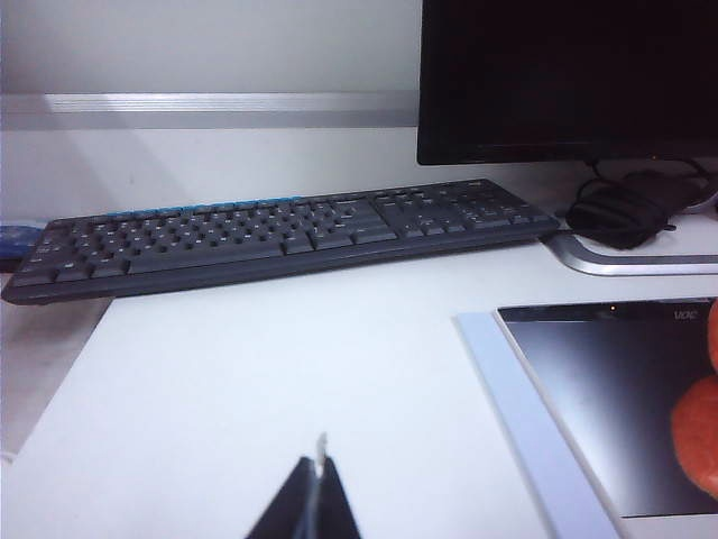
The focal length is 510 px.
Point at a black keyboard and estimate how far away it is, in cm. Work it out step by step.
Position in the image: (282, 230)
Edges: (22, 265), (543, 212)
Span in pixels = sqrt((543 - 22)**2 + (265 - 212)**2) = 524 px
True span ~ 42.9 cm
Depth = focal length * true span / span in pixels = 510 * 42.9 / 524 = 41.8 cm
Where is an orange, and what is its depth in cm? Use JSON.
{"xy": [701, 431], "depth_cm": 25.8}
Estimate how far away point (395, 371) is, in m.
0.30
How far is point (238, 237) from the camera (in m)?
0.42
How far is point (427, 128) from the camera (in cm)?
40.7
